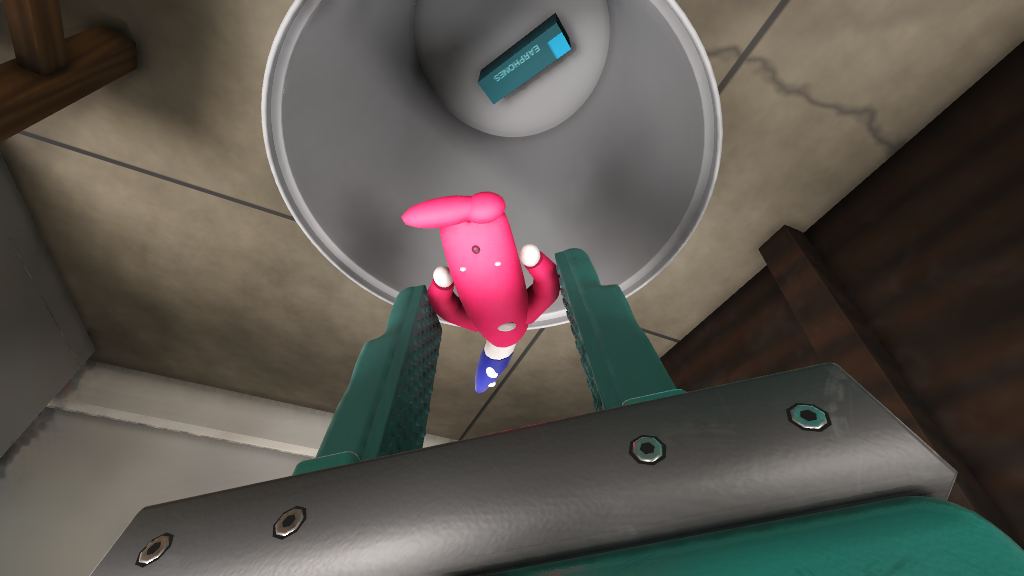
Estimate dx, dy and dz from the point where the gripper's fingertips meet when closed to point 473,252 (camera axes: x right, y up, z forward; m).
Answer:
(-0.006, 0.012, -0.028)

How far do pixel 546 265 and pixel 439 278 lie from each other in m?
0.034

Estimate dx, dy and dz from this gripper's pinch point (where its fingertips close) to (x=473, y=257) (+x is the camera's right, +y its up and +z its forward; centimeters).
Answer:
(-0.6, 1.0, -2.6)

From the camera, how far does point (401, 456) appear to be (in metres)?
0.066

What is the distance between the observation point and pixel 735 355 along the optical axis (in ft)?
2.049

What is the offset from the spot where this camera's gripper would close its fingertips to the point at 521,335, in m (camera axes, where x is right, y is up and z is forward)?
(0.009, -0.016, 0.005)

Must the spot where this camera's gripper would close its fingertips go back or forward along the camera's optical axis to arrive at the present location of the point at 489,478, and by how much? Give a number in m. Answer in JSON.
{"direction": "back", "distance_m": 0.094}

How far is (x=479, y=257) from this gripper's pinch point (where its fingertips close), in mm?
29

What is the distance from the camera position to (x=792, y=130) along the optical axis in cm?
48.1

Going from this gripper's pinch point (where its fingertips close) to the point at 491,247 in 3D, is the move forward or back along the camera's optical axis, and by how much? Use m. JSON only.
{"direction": "back", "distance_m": 0.028}

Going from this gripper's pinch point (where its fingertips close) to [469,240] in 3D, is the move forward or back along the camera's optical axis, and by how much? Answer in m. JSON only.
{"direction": "back", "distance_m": 0.029}

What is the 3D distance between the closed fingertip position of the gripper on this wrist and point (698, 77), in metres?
0.142

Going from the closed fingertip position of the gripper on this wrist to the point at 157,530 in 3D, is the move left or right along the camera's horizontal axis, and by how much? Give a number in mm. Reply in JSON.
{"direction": "left", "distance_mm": 48}

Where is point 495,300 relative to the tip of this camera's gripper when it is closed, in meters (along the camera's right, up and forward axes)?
(0.000, -0.002, -0.017)

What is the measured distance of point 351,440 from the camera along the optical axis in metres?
0.090

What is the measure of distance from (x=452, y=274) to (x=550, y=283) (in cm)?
3.2

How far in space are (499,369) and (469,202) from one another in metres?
0.080

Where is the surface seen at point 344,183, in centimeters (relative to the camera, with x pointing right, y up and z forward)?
(-11.6, 7.2, 30.0)

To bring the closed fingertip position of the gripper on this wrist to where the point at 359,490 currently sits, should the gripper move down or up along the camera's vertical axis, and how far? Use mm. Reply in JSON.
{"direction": "down", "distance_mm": 28}

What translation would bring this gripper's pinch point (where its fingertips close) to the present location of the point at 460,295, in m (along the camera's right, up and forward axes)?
(-0.011, -0.001, -0.013)
